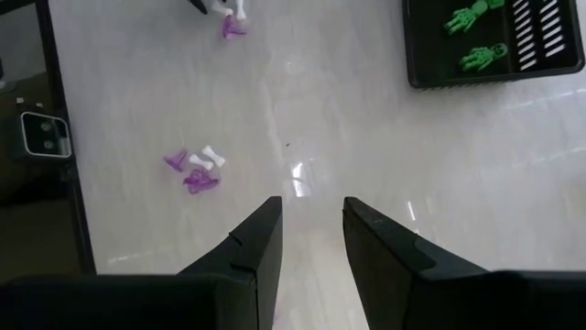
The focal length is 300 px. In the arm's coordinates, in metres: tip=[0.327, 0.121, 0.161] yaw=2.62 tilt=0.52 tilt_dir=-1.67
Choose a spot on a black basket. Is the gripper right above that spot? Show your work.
Black basket: pixel (534, 24)
Going straight down, the gripper lands at: (345, 203)
Error right in the image ≈ 0.148 m
Error up in the image ≈ 0.138 m
Image right, in the arm's axes = (cos(yaw), sin(yaw)) = (cos(2.62), sin(2.62)) = (-0.867, 0.498)
Image up, in the arm's axes = (-sin(yaw), cos(yaw)) = (-0.498, -0.867)
Move = error right · image right + error up · image up = 0.148 · (-0.867, 0.498) + 0.138 · (-0.498, -0.867) = (-0.197, -0.046) m
Goal = tip + move = (0.327, 0.121) + (-0.197, -0.046) = (0.130, 0.075) m
Distance to move = √((-0.197)² + (-0.046)²) = 0.202 m
Lined up (within 0.02 m)? 0.202 ≥ 0.02, so no
